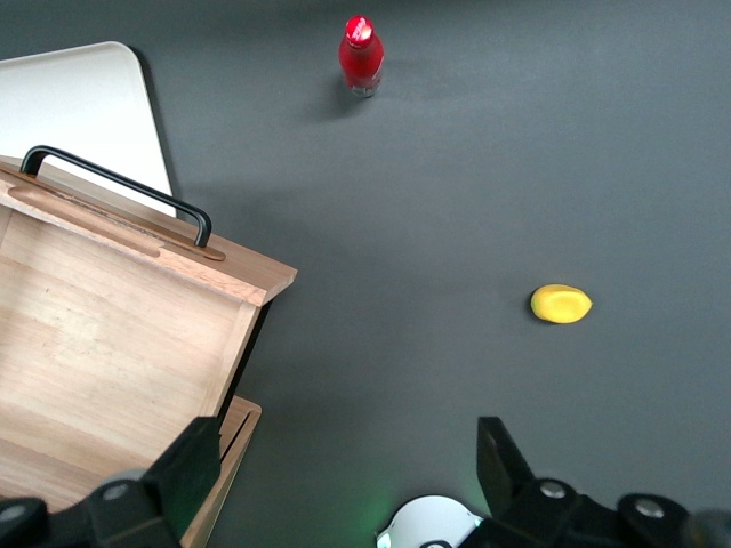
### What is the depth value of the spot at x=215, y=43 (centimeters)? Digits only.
60.4

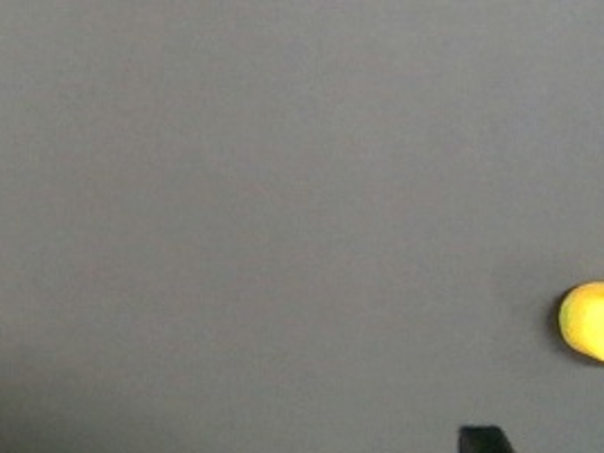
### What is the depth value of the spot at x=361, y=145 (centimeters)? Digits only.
62.8

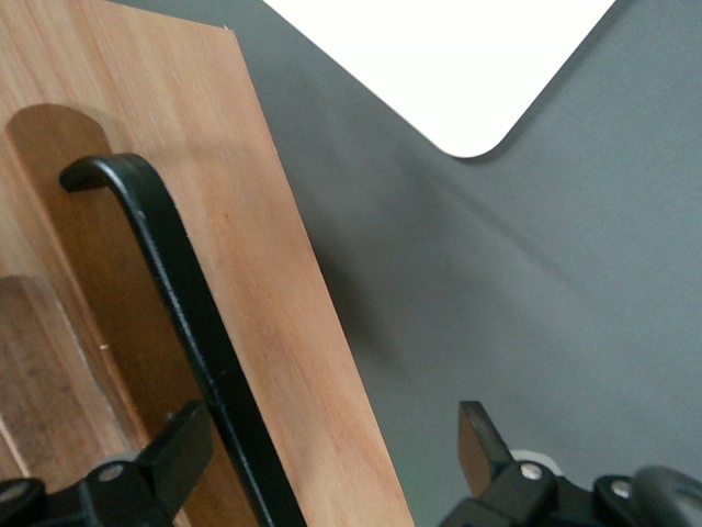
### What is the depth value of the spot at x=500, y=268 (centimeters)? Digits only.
35.2

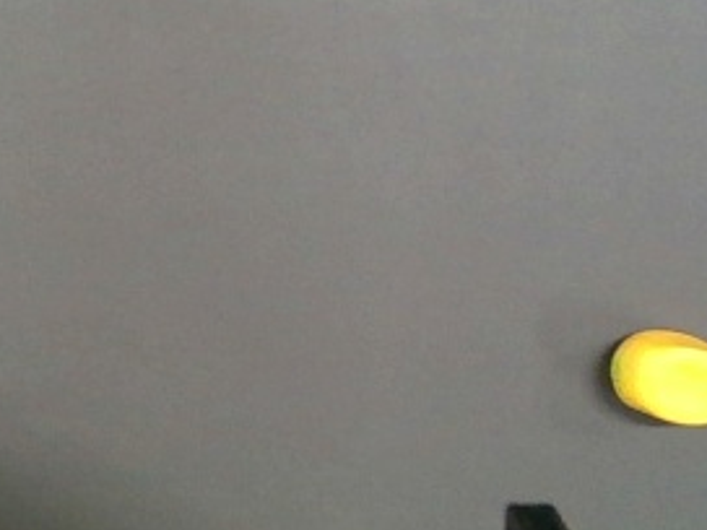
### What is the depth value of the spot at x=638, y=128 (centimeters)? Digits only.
65.6

